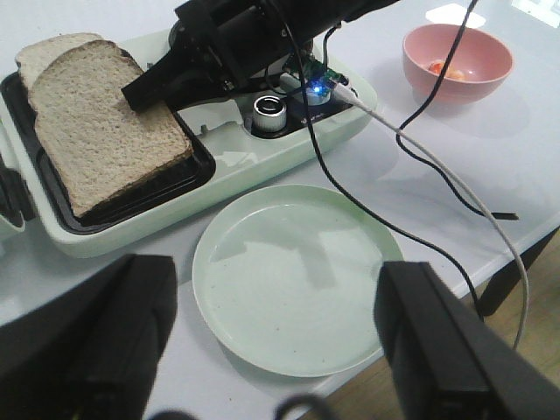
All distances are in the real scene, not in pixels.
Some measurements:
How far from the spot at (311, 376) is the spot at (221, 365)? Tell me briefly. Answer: That's roughly 70 mm.
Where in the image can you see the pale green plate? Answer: (297, 280)
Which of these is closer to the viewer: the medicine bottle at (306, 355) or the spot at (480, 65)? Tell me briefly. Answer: I can't see the medicine bottle here.
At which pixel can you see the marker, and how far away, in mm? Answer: There isn't a marker in this view.
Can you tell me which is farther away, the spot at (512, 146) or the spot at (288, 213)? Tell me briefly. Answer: The spot at (512, 146) is further.
